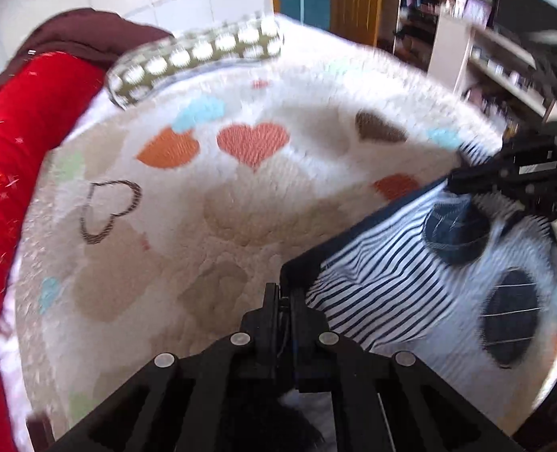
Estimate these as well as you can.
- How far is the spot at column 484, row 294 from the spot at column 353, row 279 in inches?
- About 5.5 inches
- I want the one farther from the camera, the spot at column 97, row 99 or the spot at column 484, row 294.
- The spot at column 97, row 99
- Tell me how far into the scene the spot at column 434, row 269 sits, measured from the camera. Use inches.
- About 6.7 inches
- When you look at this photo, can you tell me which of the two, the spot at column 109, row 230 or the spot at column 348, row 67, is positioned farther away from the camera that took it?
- The spot at column 348, row 67
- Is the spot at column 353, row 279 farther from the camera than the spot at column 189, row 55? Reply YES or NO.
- NO
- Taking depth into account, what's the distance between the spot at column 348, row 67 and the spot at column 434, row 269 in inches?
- About 17.2 inches
